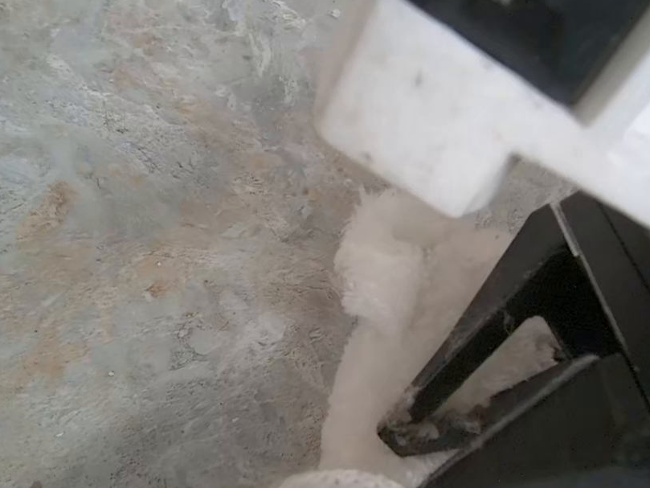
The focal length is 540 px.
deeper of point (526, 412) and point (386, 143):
point (526, 412)
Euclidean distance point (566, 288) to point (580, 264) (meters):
0.011
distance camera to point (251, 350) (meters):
0.254
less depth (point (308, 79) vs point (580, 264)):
point (580, 264)
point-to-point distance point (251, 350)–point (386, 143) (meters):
0.195
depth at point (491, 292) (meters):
0.137
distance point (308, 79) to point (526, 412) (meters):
0.276
